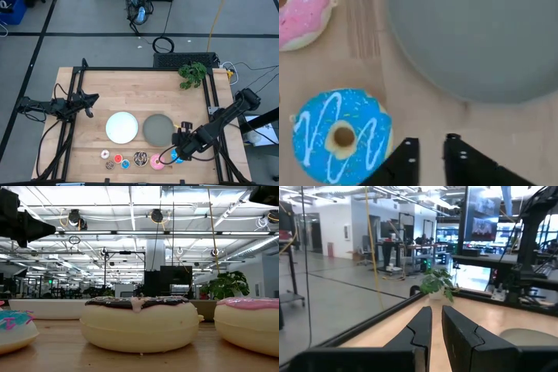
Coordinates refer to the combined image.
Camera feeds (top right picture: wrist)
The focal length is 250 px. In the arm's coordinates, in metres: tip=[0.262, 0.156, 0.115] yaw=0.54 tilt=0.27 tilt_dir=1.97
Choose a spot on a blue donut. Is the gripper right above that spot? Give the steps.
Blue donut: pixel (343, 138)
Where the gripper would land: (413, 108)
Gap right in the image ≈ -0.057 m
Gap up in the image ≈ -0.019 m
Image right, in the arm's axes = (cos(yaw), sin(yaw)) = (cos(0.54), sin(0.54)) = (0.858, 0.514)
Image up, in the arm's axes = (-sin(yaw), cos(yaw)) = (-0.514, 0.858)
Move = gap right × image right + gap up × image up = -0.057 × (0.858, 0.514) + (-0.019) × (-0.514, 0.858) = (-0.039, -0.046) m
New position = tip + move = (0.262, 0.156) + (-0.039, -0.046) = (0.223, 0.110) m
Length of the move = √((-0.039)² + (-0.046)²) = 0.060 m
Lined up (within 0.02 m)? 0.060 ≥ 0.02, so no
